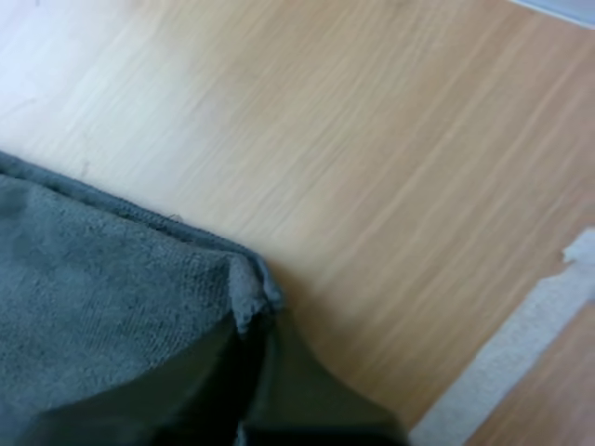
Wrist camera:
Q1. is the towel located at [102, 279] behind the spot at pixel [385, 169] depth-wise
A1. Yep.

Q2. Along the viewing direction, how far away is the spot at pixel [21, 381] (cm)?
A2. 15.0 cm.

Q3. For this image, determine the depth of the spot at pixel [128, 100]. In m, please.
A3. 0.191 m.

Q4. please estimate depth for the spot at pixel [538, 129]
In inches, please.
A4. 4.6 in.

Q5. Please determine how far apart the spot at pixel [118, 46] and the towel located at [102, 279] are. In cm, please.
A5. 13.8 cm.

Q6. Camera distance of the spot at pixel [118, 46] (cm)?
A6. 20.5 cm.

